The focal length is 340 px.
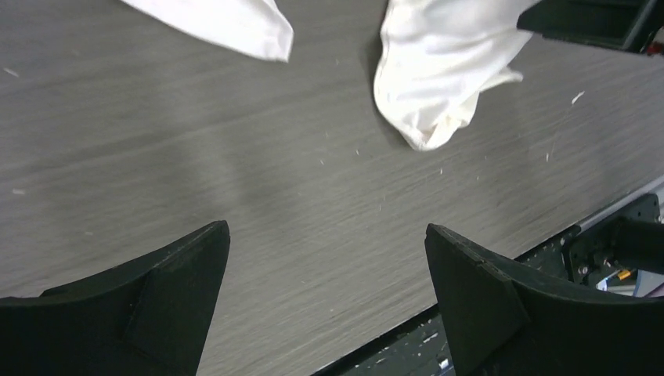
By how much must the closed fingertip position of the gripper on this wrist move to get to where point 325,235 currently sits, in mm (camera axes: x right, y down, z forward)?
(-3, 21, 139)

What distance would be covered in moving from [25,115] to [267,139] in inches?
5.91

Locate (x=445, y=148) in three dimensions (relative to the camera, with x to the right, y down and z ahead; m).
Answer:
(0.112, -0.040, 0.334)

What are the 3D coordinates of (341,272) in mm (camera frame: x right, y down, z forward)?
(8, 74, 297)

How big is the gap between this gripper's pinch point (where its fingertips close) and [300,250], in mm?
137

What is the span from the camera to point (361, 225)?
302 millimetres

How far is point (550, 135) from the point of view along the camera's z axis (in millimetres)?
395

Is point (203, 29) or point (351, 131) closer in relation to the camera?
point (203, 29)

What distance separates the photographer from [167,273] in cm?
9.4

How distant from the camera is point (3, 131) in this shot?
0.20 meters

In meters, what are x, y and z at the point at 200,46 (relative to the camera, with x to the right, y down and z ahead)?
(-0.095, -0.102, 0.241)

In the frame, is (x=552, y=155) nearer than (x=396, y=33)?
No

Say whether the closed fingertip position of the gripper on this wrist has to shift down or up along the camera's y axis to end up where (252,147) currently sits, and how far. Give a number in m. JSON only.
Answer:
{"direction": "up", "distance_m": 0.050}

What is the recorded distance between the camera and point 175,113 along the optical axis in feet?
0.78

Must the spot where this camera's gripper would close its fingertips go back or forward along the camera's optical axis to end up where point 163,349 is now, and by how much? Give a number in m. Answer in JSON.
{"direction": "back", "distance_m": 0.058}

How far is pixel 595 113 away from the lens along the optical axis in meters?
0.43

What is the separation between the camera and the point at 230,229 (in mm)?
258

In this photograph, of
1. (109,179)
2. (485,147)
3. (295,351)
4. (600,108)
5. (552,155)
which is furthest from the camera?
(600,108)

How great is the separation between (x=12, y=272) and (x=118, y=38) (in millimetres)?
163

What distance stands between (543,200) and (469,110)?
0.17 m

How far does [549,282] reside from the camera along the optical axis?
3.18 inches

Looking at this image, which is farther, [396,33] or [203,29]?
[396,33]

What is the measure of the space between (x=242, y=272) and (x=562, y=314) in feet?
0.77

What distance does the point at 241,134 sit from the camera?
25.7 centimetres

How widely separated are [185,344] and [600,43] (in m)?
0.30

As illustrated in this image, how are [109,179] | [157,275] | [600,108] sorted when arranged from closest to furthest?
[157,275], [109,179], [600,108]

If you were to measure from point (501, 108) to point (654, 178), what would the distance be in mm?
328
